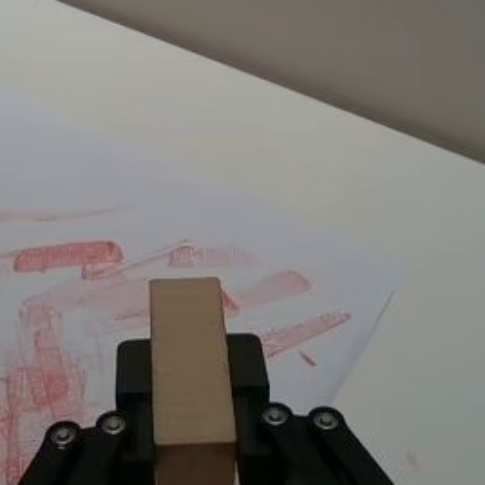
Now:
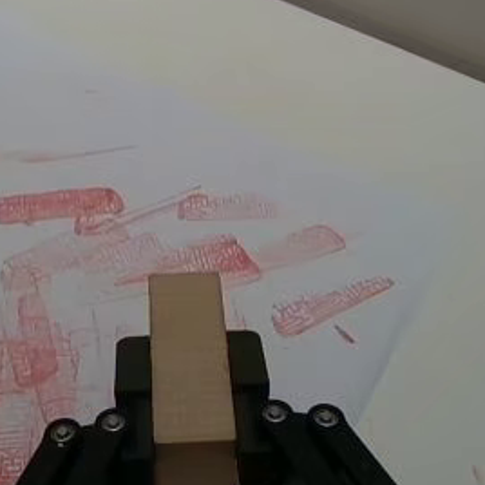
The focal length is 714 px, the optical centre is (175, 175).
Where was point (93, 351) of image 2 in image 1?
[97, 374]
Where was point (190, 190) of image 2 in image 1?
[179, 242]
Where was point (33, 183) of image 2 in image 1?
[46, 238]
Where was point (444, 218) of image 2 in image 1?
[394, 261]
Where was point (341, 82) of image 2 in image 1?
[308, 148]
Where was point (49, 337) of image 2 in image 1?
[61, 364]
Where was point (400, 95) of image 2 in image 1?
[359, 158]
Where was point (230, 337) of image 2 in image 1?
on the gripper
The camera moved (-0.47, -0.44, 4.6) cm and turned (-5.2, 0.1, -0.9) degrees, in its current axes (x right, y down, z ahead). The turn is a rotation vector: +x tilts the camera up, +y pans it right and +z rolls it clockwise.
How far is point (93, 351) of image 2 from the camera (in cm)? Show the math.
In image 1: (97, 374)
Lens distortion: small
With the camera's turn undone = (97, 374) rotated by (5.2, -0.1, 0.9) degrees = (95, 305)
Shift in y = 305 − 351 = -46 px
Pixels from centre = 305 − 175 = 130 px
Depth = (focal length × move down − pixels from centre × move ahead) ÷ shift = (714 × (-0.44) − 130 × 4.6) ÷ (-46) = (-314.16 − 598) ÷ (-46) = -912.16 ÷ (-46) = 19.8 cm
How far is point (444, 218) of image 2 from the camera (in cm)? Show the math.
In image 1: (394, 261)
Lens distortion: small
With the camera's turn undone = (394, 261) rotated by (5.2, -0.1, 0.9) degrees = (390, 199)
Shift in x = 390 − 444 = -54 px
Pixels from centre = 390 − 175 = 215 px
Depth = (focal length × move right − pixels from centre × move ahead) ÷ shift = (714 × (-0.47) − 215 × 4.6) ÷ (-54) = (-335.58 − 989) ÷ (-54) = -1324.58 ÷ (-54) = 24.5 cm
